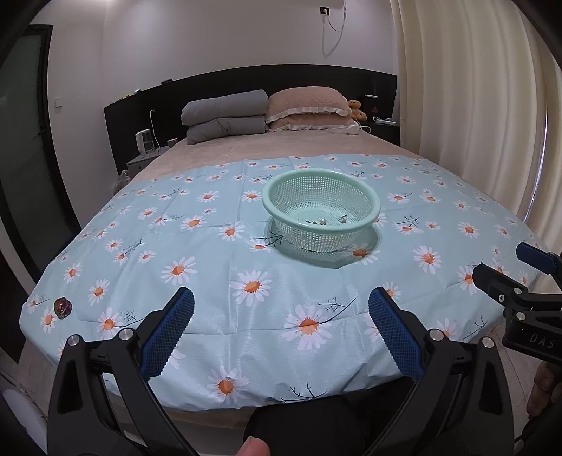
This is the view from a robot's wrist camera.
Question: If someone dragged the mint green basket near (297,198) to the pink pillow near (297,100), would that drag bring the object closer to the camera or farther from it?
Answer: farther

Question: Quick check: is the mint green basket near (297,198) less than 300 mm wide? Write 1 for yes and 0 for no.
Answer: 1

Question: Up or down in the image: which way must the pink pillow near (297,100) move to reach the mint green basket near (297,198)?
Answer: down

